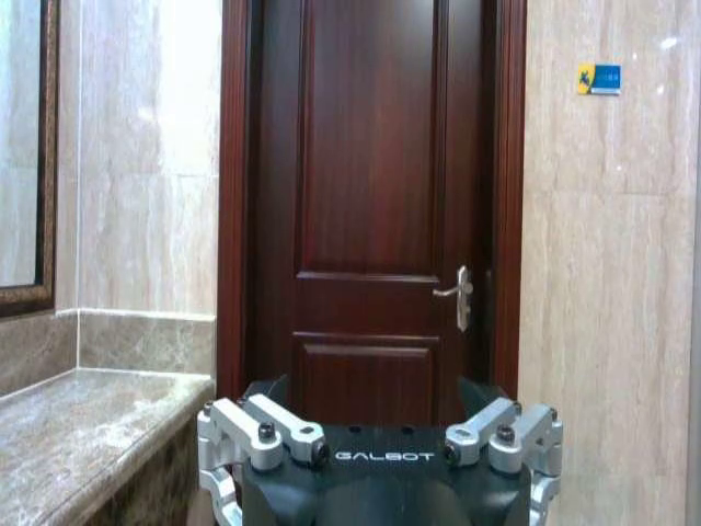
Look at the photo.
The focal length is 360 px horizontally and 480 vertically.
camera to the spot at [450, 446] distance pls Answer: 0.131 meters.
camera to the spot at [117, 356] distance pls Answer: 0.961 meters.
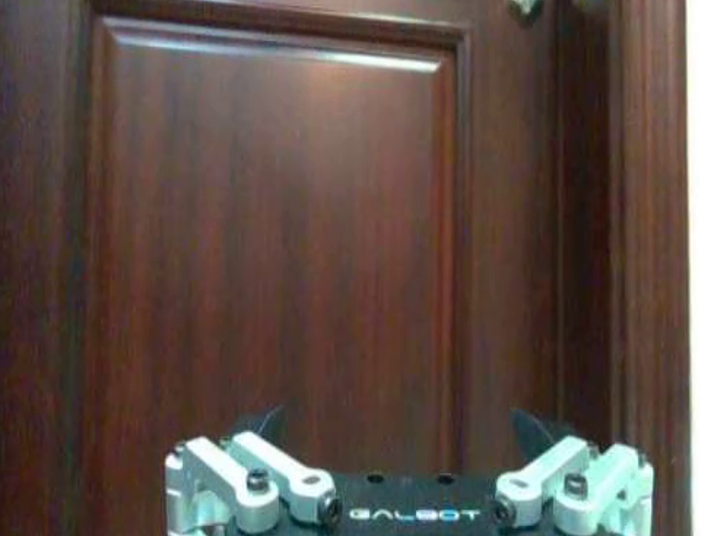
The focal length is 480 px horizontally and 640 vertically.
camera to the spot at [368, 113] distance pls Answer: 0.565 meters.
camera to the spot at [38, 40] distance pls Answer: 0.518 meters.
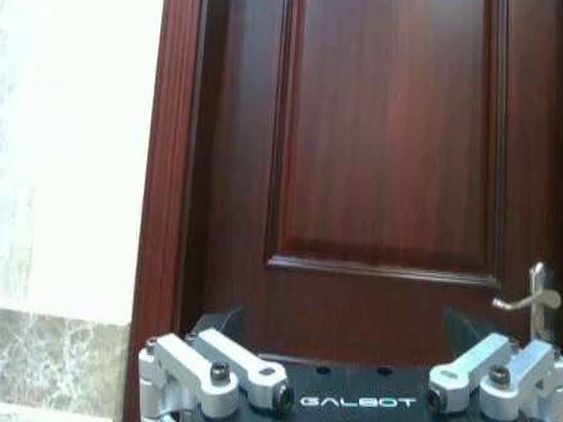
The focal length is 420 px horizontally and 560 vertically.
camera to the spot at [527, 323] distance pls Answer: 0.729 meters.
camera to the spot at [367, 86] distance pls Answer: 0.808 meters.
